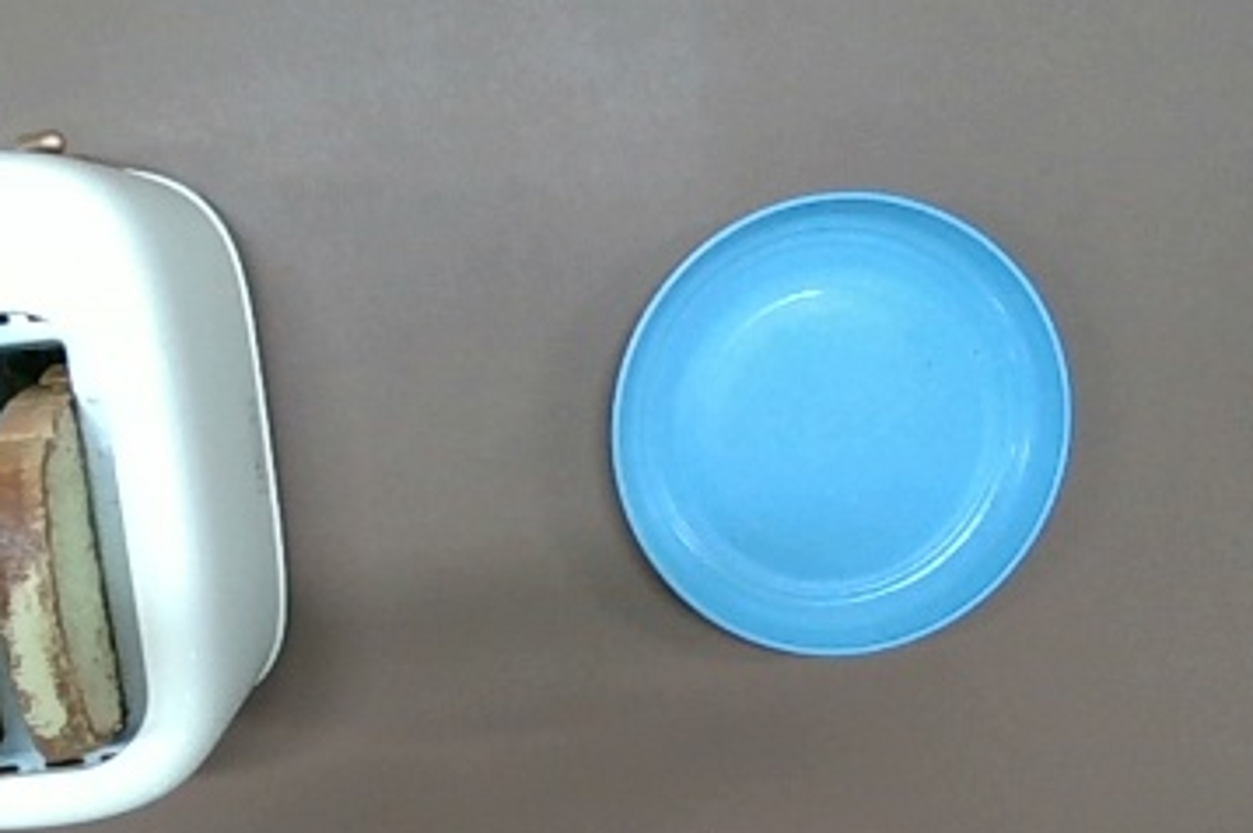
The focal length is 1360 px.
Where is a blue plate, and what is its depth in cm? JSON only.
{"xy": [841, 421], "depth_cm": 59.7}
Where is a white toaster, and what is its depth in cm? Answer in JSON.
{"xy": [190, 379], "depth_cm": 45.2}
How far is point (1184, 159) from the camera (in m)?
0.59
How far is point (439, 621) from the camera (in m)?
0.61
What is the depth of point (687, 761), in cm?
62.8
